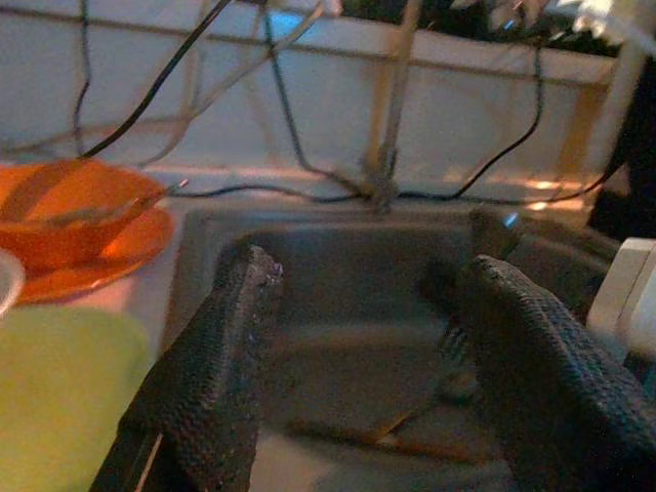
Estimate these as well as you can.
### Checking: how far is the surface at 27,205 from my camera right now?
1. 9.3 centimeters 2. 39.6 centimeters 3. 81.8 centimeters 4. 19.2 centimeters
2

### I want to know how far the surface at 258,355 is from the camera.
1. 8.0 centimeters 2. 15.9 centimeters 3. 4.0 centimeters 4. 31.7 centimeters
1

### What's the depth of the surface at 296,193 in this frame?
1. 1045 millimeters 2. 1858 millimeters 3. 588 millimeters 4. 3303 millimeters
3

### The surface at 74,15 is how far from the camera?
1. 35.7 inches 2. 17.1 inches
2

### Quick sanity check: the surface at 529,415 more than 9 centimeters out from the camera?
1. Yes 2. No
2

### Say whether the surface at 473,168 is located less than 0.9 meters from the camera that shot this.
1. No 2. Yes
2

